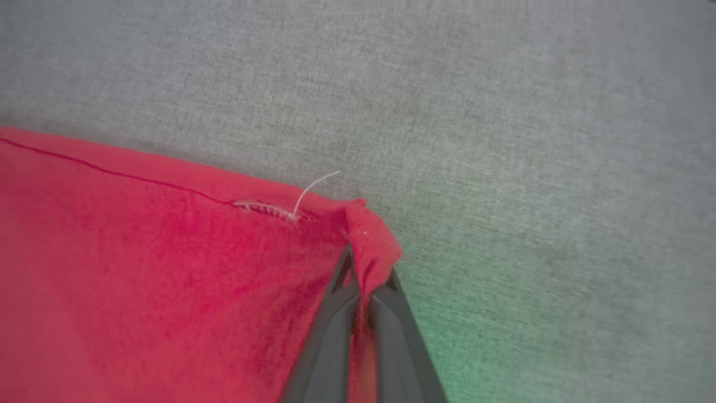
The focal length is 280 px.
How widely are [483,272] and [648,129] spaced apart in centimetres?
9.9

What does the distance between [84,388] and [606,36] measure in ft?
0.87

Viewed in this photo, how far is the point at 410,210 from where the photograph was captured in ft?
0.37

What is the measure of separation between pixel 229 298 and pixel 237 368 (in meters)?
0.02

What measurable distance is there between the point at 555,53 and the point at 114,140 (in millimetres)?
203

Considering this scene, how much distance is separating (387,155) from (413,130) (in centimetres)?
1.6

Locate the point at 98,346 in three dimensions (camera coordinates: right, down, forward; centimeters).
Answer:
(-9.7, 5.5, 9.7)

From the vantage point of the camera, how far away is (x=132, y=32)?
0.13 meters

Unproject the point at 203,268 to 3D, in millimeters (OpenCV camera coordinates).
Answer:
(-58, 26, 102)

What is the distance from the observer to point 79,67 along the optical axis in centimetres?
12.7

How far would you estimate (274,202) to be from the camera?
0.338 feet

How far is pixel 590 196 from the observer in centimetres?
11.1

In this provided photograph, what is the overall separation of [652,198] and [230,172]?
174 millimetres

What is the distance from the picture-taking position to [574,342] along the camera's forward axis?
0.343ft

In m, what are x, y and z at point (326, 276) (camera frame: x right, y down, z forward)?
(-0.011, 0.027, 0.097)

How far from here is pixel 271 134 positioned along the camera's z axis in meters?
0.12

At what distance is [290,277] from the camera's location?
0.10m

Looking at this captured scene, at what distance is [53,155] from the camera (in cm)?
11.0
